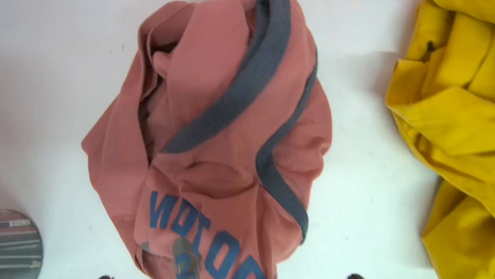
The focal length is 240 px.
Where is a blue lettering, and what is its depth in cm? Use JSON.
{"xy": [223, 239], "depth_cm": 15.0}
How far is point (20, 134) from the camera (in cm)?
24.9
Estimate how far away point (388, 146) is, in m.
0.23
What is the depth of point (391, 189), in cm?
22.6
